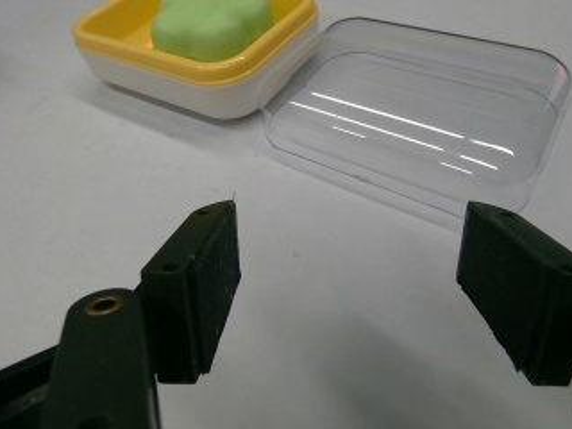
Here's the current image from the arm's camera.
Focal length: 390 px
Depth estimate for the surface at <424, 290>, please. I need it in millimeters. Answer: The range from the camera to the surface at <424, 290> is 137 mm.
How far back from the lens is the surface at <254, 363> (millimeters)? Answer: From the lens, the surface at <254, 363> is about 132 mm away.
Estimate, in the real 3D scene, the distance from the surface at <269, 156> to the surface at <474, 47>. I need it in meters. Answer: The distance of the surface at <269, 156> from the surface at <474, 47> is about 0.142 m.
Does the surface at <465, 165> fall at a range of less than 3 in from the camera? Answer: nope
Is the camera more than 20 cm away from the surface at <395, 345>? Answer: nope
